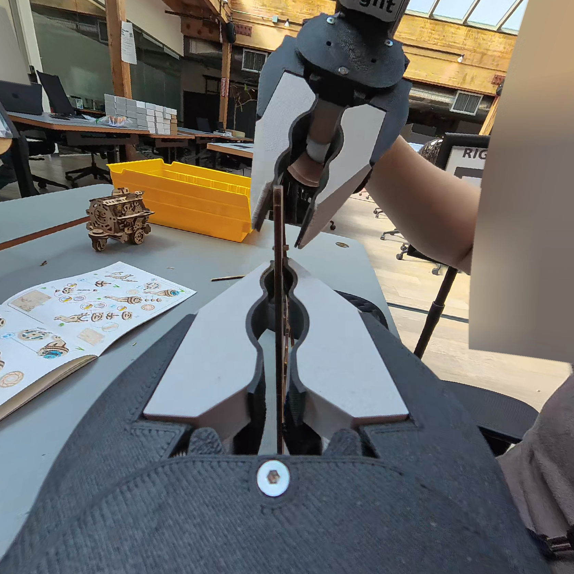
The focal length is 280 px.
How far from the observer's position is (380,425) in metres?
0.064

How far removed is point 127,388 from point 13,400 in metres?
0.219

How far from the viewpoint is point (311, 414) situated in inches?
2.81

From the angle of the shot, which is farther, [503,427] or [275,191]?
[503,427]

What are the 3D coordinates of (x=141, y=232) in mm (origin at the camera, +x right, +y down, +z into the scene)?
(-258, -96, 482)

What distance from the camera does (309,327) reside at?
0.090m

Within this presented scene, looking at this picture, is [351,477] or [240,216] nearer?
[351,477]

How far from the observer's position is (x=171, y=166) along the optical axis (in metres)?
0.711

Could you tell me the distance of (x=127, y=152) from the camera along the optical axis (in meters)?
2.991

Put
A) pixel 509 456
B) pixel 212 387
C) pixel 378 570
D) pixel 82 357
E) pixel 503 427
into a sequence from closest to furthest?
1. pixel 378 570
2. pixel 212 387
3. pixel 82 357
4. pixel 509 456
5. pixel 503 427

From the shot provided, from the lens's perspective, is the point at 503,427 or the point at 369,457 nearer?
the point at 369,457

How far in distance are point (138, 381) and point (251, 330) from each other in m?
0.036

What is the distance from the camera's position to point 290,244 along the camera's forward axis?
63.3 centimetres

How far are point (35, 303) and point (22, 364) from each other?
10.7cm

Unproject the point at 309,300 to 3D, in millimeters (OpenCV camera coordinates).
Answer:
(8, 5, 102)

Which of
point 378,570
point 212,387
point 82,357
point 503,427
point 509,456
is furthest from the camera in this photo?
point 503,427

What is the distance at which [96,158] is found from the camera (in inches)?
170.42

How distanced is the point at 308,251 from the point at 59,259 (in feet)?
1.447

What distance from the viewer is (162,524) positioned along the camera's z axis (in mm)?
45

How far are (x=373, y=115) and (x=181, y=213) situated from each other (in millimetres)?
478

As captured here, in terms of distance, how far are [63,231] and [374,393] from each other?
1.929 feet

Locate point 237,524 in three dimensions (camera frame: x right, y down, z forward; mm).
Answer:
(-8, 38, 45)

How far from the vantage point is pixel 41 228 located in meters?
0.467
